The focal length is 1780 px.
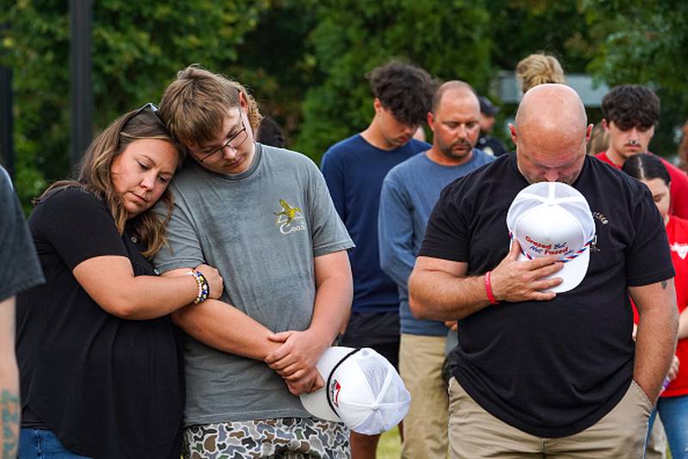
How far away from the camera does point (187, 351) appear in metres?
6.31

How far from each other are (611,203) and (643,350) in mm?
538

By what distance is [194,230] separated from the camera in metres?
6.22

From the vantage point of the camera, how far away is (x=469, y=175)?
6743mm

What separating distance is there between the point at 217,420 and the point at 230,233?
0.65 metres

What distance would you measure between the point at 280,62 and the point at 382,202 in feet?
97.4

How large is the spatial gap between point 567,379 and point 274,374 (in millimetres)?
1020

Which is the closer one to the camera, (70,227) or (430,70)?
(70,227)

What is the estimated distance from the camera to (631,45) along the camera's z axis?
1702 centimetres

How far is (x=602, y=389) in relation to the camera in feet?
20.8

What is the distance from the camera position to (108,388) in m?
5.76

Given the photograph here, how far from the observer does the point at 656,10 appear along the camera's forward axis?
15870mm

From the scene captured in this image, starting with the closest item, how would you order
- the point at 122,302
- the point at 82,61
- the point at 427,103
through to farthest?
the point at 122,302
the point at 427,103
the point at 82,61

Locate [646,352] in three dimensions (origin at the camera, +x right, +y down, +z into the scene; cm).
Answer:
(109, 44, 640)

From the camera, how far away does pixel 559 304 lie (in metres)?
6.22

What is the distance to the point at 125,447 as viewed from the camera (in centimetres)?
582

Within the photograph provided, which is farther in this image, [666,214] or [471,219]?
[666,214]

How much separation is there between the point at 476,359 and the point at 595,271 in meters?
0.55

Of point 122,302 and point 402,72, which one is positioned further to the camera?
point 402,72

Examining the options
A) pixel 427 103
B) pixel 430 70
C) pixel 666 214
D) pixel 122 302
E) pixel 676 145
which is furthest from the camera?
pixel 676 145

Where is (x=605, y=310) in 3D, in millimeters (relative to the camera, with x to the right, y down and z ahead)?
(924, 285, 6287)

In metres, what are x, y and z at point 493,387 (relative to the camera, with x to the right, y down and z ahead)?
(0.54, 0.57, 6.40)

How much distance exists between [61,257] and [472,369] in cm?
163
